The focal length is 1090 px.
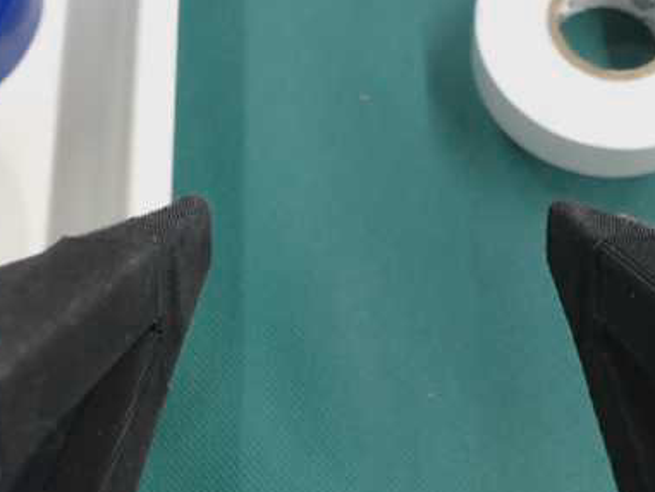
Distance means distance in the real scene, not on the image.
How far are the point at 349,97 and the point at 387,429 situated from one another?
93 millimetres

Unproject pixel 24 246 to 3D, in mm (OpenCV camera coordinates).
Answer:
(-81, 0, 293)

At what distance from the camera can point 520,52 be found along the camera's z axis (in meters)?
0.288

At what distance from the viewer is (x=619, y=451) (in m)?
0.137

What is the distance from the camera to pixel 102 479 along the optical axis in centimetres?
13.5

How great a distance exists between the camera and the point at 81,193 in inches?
11.72

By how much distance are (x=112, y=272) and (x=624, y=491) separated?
0.068 m

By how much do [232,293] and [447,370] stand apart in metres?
0.059

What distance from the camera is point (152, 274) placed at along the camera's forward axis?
0.461 ft

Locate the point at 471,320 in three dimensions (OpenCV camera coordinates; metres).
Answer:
(0.037, 0.019, 0.282)

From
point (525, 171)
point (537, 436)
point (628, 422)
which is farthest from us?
point (525, 171)

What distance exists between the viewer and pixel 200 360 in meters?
0.282

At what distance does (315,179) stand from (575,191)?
2.76 inches

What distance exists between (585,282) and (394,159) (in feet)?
0.511

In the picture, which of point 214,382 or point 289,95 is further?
point 289,95

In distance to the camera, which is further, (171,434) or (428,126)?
(428,126)

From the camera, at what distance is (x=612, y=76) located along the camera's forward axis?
0.931 ft

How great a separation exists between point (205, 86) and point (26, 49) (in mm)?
53

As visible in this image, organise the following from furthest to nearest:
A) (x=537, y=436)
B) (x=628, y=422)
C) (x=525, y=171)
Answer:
(x=525, y=171) > (x=537, y=436) > (x=628, y=422)

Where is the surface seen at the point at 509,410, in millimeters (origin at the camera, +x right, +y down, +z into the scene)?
(45, 41, 274)

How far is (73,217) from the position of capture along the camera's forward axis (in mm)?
295

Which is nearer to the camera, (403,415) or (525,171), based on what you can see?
(403,415)

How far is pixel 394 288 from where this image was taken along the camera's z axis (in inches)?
11.28
